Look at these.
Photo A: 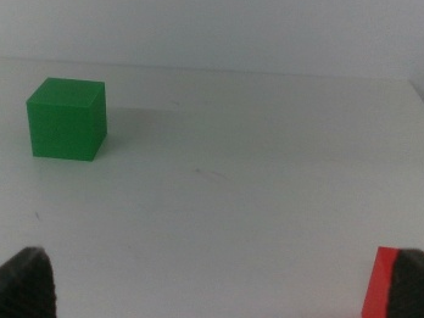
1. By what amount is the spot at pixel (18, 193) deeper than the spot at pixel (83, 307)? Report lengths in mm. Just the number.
92
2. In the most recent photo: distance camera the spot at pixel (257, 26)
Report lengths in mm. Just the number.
616
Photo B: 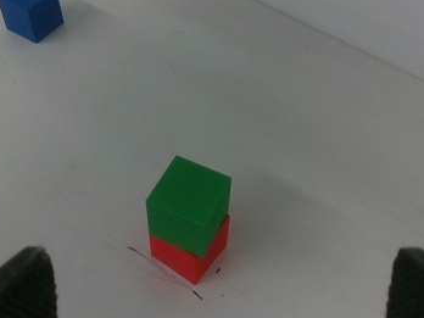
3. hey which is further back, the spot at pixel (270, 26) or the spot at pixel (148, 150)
spot at pixel (270, 26)
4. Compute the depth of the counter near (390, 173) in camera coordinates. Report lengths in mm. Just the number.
569
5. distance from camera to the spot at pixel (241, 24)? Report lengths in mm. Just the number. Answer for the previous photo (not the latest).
615
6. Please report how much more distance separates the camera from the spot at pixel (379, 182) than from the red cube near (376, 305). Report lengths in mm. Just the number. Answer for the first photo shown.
150
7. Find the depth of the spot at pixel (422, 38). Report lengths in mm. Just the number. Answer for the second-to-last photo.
623
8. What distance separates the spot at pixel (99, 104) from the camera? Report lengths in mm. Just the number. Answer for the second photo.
606
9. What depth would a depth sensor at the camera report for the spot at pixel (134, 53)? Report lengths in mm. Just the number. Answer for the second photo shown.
659
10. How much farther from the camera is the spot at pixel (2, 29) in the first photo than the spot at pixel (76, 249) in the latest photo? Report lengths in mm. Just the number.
123
